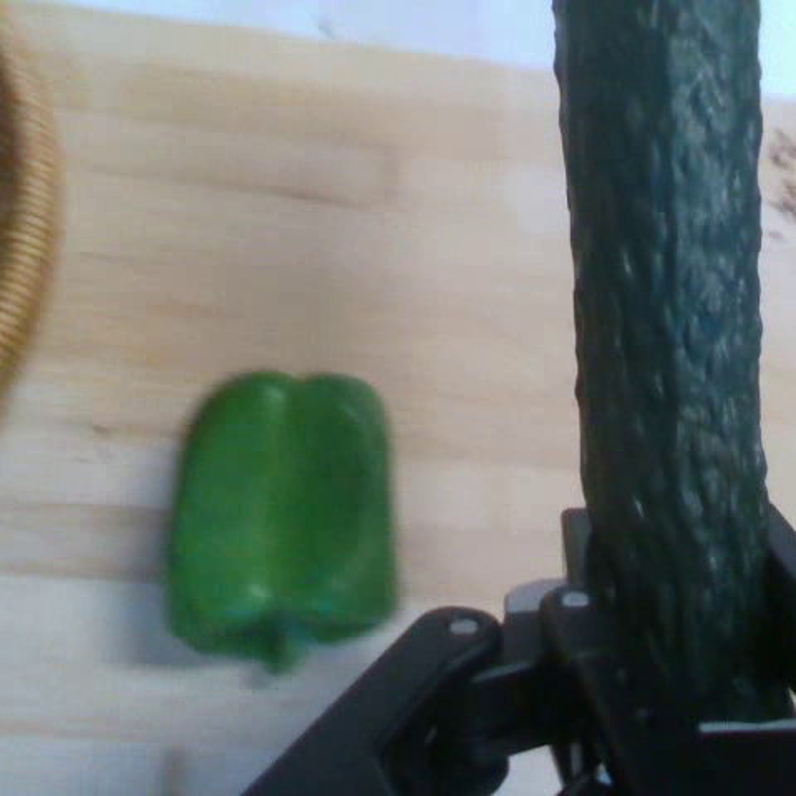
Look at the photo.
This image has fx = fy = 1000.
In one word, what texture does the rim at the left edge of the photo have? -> Woven
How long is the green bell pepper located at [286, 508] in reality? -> 3.4 in.
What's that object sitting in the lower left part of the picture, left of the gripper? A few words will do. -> A green bell pepper
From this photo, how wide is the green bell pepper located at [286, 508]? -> 2.4 in.
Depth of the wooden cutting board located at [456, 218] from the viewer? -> 14.7 in.
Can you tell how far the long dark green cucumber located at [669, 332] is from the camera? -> 5.8 in.
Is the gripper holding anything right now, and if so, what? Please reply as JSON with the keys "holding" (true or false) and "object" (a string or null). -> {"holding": true, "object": "cucumber"}
